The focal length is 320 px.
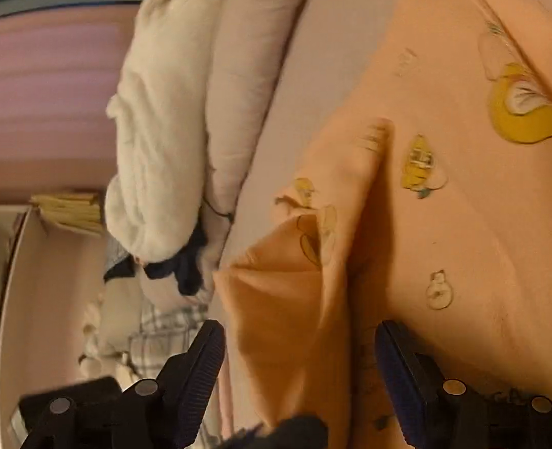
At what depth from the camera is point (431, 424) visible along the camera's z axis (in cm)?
6.0

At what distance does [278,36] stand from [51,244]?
1.74 m

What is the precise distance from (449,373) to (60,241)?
74.08 inches

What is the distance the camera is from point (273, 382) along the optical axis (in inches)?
4.38

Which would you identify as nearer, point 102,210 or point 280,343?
point 280,343

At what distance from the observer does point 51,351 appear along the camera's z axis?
3.813ft

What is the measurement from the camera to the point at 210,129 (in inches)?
17.75

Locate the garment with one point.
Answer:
(482, 227)

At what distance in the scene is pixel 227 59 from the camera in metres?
0.33

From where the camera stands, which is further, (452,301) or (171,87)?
(171,87)

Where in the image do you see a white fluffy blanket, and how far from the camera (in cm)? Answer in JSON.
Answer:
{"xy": [160, 124], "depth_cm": 43.9}

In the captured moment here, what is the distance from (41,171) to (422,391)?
1.76 metres

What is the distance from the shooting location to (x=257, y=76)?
0.35 m

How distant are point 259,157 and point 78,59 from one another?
108.6cm

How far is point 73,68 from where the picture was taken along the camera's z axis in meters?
0.94

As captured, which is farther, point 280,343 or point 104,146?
point 104,146

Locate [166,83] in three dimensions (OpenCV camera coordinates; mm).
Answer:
(-168, -213, 417)

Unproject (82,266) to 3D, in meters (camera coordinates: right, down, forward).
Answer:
(-1.044, 0.206, 1.428)

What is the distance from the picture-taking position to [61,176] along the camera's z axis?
4.301 ft
